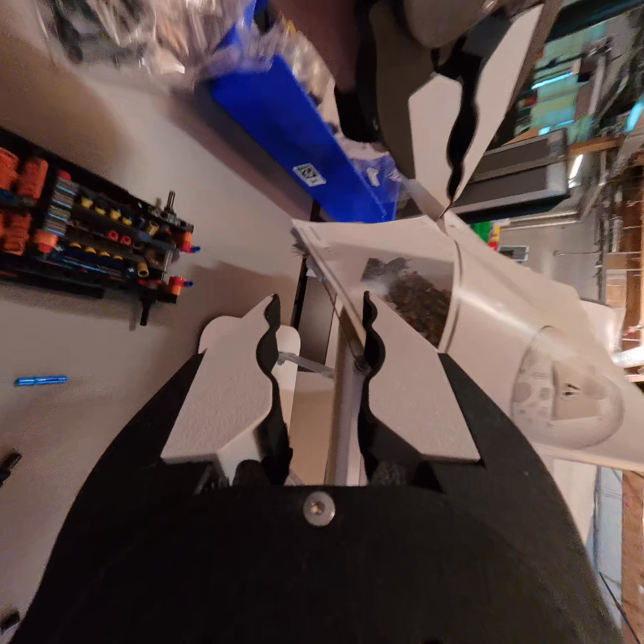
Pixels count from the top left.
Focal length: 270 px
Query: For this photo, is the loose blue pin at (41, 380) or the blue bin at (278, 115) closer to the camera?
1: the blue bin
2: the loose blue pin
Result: 2: the loose blue pin
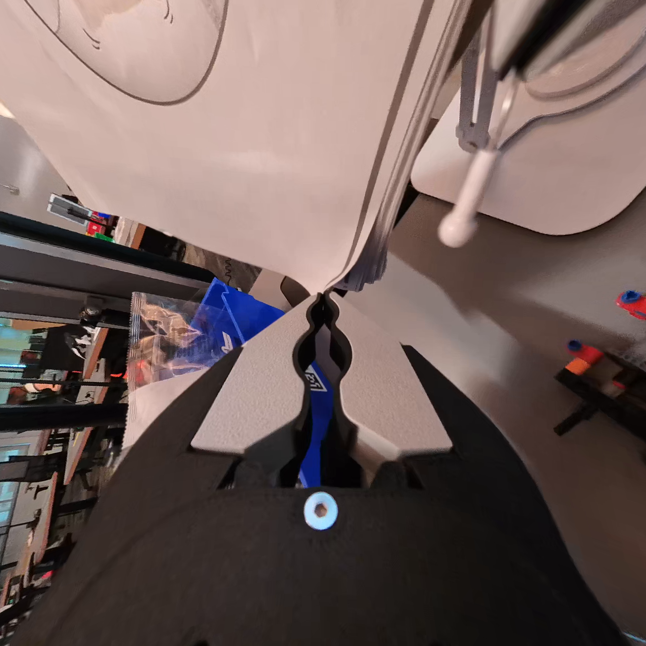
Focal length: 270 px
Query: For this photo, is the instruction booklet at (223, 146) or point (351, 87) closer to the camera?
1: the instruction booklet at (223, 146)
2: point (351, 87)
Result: 2: point (351, 87)
